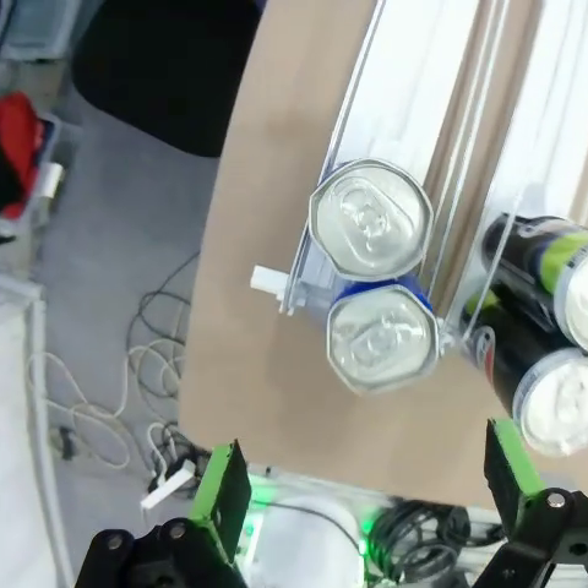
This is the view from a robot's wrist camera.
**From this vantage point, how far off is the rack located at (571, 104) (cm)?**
28.5

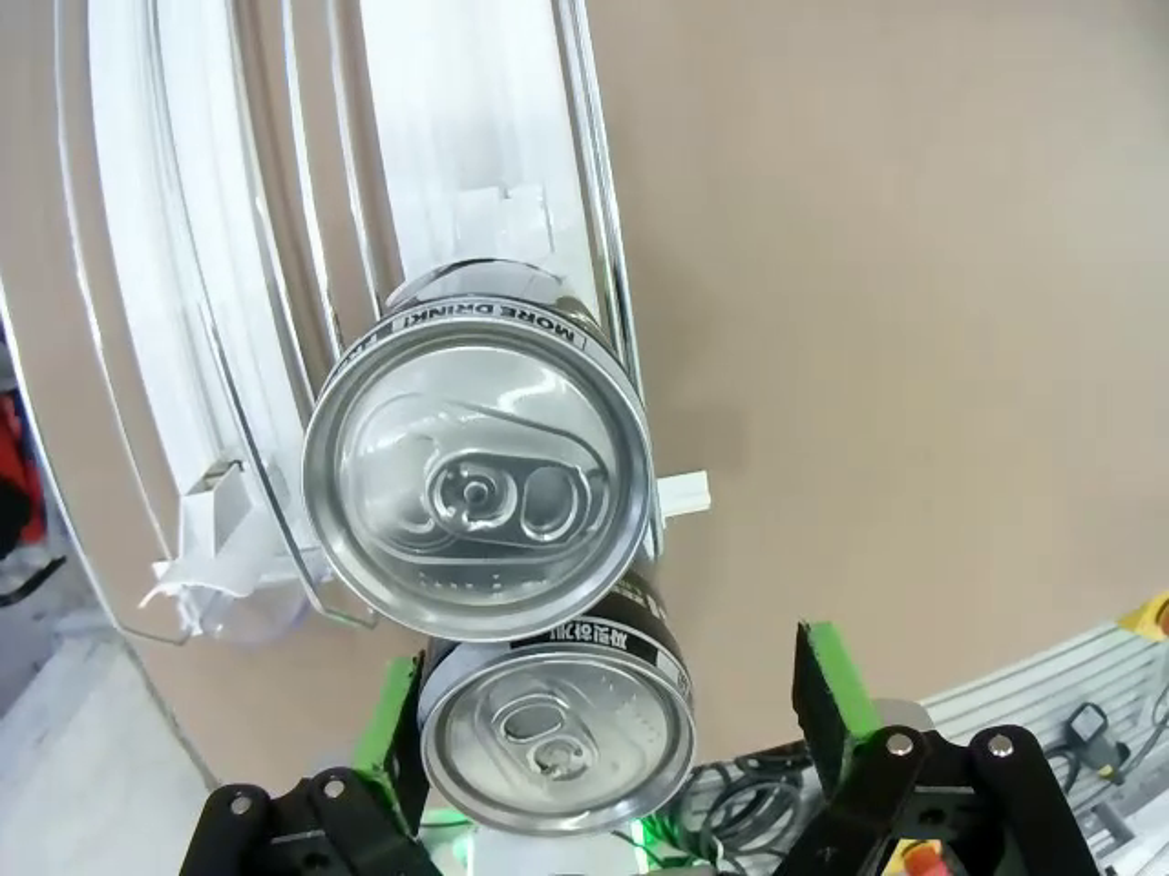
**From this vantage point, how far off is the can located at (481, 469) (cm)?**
9.9

